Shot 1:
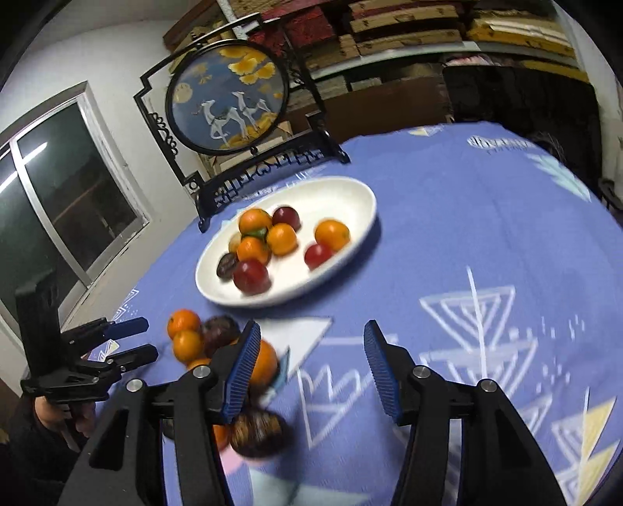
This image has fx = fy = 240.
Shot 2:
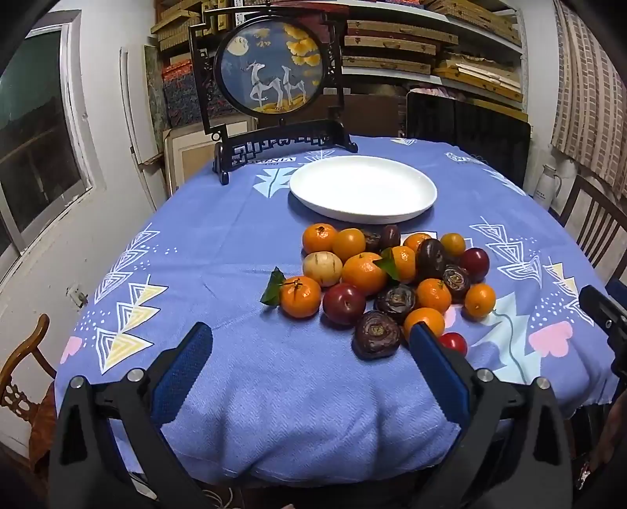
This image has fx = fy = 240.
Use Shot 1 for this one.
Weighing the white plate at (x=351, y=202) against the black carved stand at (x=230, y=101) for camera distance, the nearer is the white plate.
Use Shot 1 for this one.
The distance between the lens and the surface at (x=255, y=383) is 17 centimetres.
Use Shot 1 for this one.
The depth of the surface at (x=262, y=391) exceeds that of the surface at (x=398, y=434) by 6 centimetres.
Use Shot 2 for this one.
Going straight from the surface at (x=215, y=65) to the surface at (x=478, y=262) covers 65 centimetres.
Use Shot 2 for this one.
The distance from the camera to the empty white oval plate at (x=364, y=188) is 43 centimetres.
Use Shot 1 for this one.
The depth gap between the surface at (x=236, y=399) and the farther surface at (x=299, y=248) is 23 centimetres.
